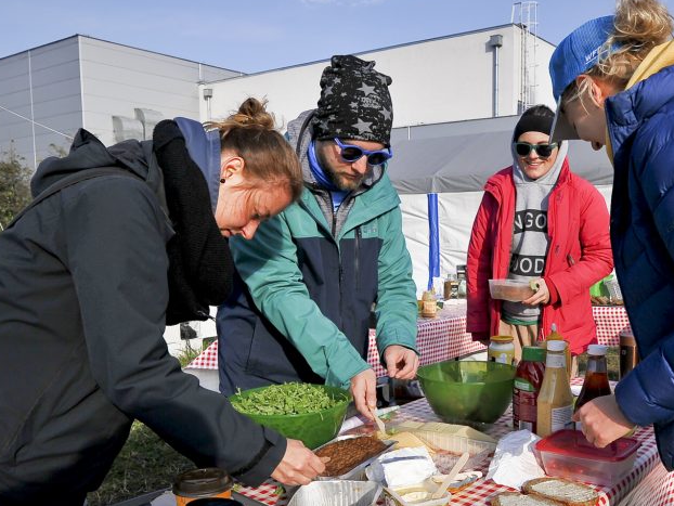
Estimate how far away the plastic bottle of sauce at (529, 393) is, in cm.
195.7
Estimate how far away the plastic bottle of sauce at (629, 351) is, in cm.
242.6
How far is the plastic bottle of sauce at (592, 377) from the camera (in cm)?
179.7
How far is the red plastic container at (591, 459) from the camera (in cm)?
163.6
